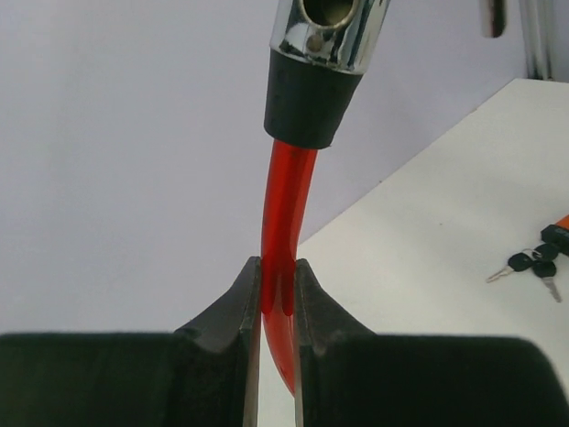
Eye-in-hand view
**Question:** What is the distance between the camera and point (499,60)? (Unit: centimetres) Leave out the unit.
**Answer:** 63.5

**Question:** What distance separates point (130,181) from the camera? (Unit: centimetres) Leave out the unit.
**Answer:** 49.2

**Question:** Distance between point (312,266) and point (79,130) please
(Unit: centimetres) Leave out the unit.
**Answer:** 38.5

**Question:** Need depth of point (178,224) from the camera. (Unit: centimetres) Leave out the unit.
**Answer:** 54.5

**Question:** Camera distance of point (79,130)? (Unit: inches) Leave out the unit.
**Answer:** 17.4

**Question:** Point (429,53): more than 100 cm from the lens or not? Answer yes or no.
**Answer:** No.

